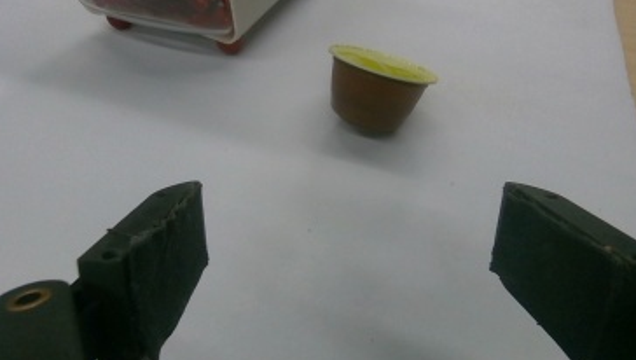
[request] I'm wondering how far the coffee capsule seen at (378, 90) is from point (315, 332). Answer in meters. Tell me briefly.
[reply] The distance separating point (315, 332) and the coffee capsule seen at (378, 90) is roughly 0.101 meters.
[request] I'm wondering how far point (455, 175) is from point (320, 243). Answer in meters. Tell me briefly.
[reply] The distance separating point (320, 243) and point (455, 175) is roughly 0.074 meters.
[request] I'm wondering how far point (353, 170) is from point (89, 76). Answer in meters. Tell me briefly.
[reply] The distance separating point (89, 76) and point (353, 170) is roughly 0.178 meters.
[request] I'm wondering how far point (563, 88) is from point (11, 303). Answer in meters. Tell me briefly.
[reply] The distance separating point (11, 303) and point (563, 88) is roughly 0.265 meters.
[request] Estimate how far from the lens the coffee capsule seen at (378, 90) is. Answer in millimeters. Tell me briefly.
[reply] The z-distance from the camera to the coffee capsule seen at (378, 90) is 164 millimeters.
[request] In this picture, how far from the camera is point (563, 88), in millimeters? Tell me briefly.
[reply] The range from the camera to point (563, 88) is 225 millimeters.
